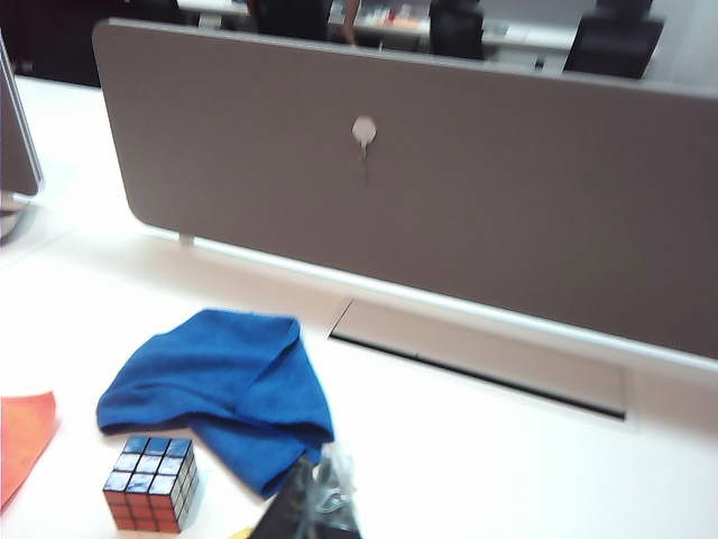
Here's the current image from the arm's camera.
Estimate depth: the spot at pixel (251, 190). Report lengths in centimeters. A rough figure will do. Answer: Relative to the camera, the spot at pixel (251, 190) sits at a depth of 76 cm.
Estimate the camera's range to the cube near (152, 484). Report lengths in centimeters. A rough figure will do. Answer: The cube near (152, 484) has a depth from the camera of 43 cm.
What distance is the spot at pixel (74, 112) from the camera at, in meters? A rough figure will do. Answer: From the lens, the spot at pixel (74, 112) is about 1.46 m away.
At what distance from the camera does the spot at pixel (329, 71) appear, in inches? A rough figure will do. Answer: The estimated depth of the spot at pixel (329, 71) from the camera is 25 in.
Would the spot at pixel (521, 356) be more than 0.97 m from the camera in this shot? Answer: No
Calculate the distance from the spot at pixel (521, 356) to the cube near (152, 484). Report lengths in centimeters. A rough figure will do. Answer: Taking depth into account, the spot at pixel (521, 356) and the cube near (152, 484) are 46 cm apart.
